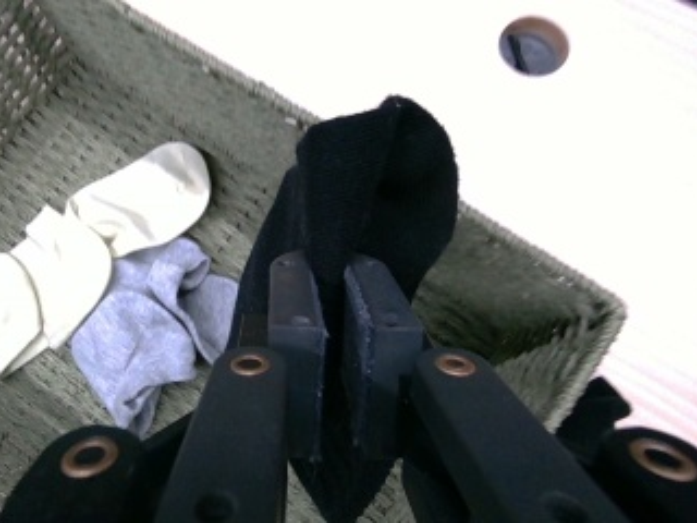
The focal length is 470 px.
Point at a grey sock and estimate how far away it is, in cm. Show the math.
Position in the image: (160, 321)
Edges: (92, 386), (208, 264)
Size in pixels = √((208 - 92)² + (386 - 264)²) = 168 px
Actual size ≈ 10.6 cm
Depth = focal length · actual size / size in pixels = 470 · 10.6 / 168 = 29.7 cm
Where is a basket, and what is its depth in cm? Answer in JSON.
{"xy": [70, 83], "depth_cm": 36.3}
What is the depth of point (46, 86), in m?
0.354
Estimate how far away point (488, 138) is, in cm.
33.5
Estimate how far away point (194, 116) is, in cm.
31.4
